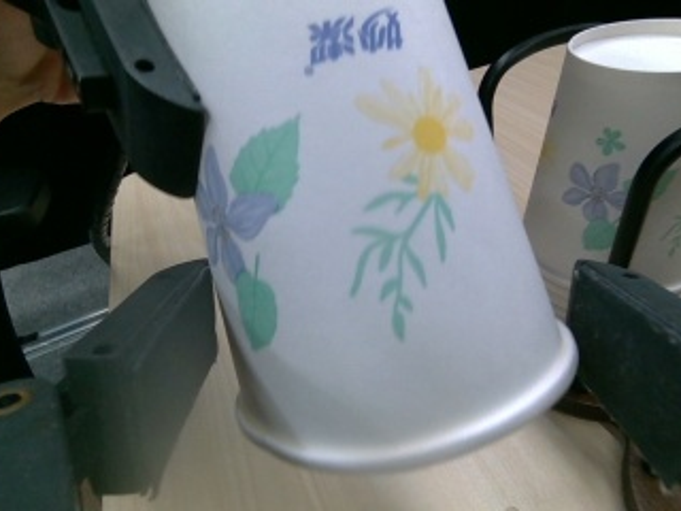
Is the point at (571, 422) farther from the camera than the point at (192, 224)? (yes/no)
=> no
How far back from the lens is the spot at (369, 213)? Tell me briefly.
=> 6.9 centimeters, roughly.
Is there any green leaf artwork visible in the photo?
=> Yes, green leaves are printed in the photo.
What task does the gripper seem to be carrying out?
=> Handling a paper cup
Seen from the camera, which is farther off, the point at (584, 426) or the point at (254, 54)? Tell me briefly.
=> Looks like the point at (584, 426).
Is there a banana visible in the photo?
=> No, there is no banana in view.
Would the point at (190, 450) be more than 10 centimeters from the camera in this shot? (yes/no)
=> yes
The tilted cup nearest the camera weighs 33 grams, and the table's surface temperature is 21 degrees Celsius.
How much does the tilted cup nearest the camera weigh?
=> The tilted cup nearest the camera weighs 33 grams.
